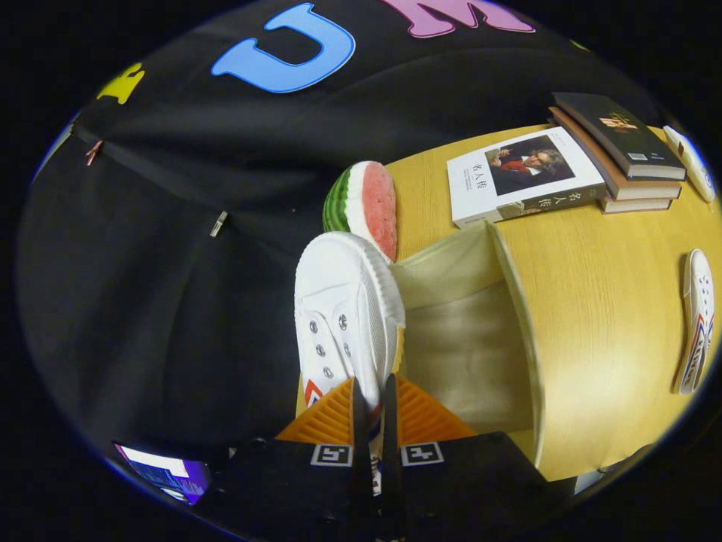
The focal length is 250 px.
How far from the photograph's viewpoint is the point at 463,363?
1.083ft

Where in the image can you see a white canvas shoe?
(344, 316)

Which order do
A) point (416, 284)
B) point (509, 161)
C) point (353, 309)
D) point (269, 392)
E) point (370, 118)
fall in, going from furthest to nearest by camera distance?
point (269, 392) → point (370, 118) → point (509, 161) → point (416, 284) → point (353, 309)

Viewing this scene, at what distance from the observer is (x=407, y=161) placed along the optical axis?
64.6 centimetres

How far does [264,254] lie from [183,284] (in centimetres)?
39.5

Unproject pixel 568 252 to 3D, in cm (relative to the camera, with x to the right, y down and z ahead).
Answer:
(32.5, -3.8, 28.8)

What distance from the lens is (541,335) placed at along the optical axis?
0.909ft

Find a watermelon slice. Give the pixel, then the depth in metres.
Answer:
(362, 207), 0.459 metres

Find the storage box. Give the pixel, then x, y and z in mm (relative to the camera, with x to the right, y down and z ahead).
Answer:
[468,339], at (165, 120, 343)

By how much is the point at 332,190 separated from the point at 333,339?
1.562 ft

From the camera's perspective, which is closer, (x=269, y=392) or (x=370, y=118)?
(x=370, y=118)

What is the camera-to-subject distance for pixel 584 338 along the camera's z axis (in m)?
0.226

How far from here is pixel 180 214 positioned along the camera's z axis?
773 millimetres

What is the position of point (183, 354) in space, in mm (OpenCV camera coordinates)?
(-656, 336, 675)

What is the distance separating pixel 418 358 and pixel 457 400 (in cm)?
10.9

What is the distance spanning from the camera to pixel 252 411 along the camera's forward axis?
2.551 feet

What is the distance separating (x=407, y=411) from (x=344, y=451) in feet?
0.137

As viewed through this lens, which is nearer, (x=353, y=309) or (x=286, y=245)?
(x=353, y=309)

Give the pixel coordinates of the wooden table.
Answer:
(603,316)

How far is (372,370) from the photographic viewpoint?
12.5 cm

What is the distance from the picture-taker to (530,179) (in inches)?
12.28
